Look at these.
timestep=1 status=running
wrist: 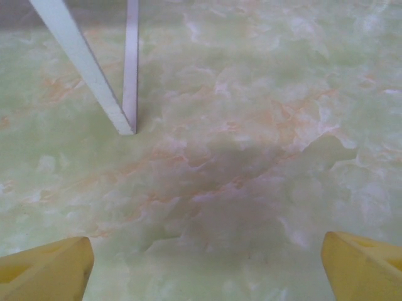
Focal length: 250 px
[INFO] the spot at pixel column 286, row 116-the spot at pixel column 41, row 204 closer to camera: the spot at pixel column 41, row 204
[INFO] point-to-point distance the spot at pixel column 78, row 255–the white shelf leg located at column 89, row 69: 3 inches
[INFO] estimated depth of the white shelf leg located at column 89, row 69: 5 inches
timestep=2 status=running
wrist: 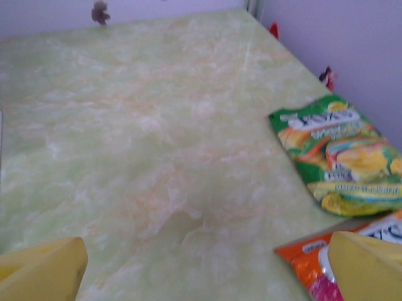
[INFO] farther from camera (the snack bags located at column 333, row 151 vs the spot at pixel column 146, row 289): the snack bags located at column 333, row 151
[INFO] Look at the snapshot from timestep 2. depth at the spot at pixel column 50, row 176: 10 inches
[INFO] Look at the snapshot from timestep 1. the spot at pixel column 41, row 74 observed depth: 9 inches
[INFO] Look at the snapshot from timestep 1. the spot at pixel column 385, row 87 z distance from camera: 9 inches
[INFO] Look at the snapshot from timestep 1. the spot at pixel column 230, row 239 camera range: 7 inches
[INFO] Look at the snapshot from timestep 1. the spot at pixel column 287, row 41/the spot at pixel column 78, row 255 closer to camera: the spot at pixel column 78, row 255
